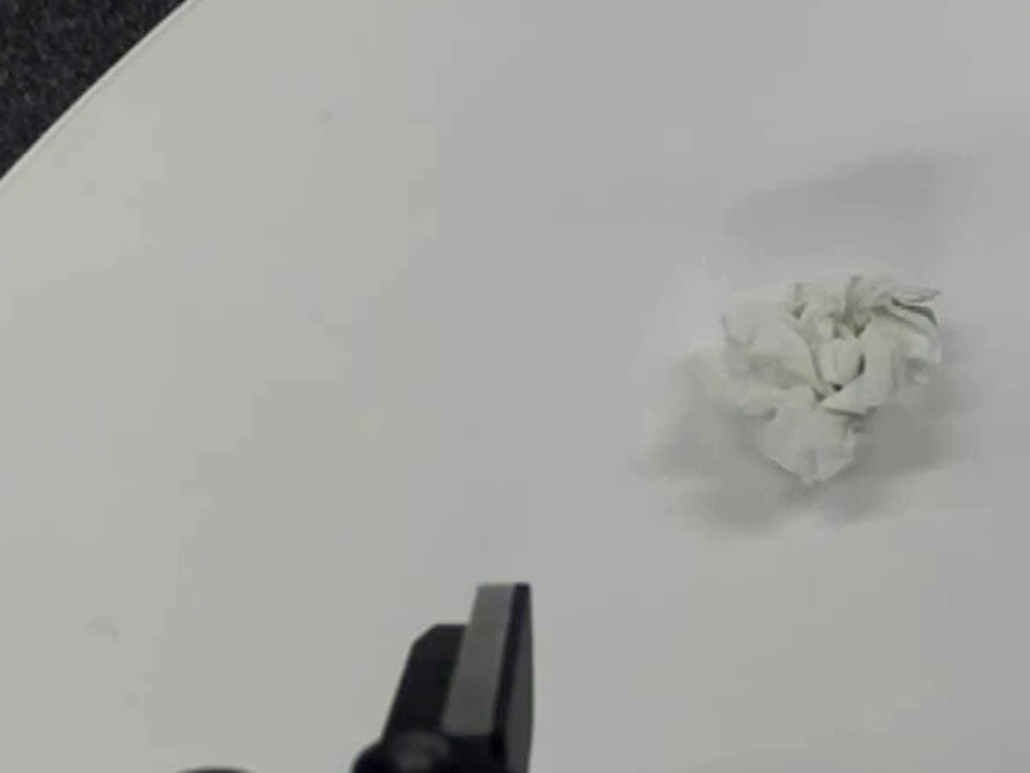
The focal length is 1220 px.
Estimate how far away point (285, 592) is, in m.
0.297
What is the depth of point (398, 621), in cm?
29.9
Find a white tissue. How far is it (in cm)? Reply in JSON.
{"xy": [828, 349], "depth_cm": 25.1}
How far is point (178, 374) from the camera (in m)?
0.283
